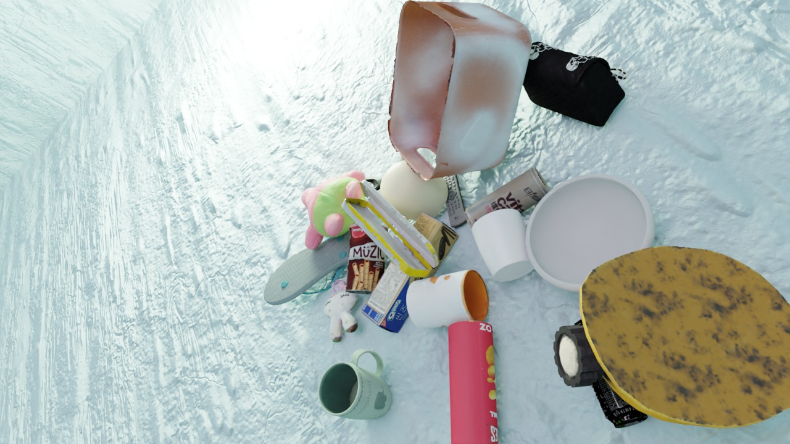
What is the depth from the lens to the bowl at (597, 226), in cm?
80.3
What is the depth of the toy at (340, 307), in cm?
105.4
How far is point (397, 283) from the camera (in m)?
0.95
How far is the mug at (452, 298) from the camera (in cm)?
89.5
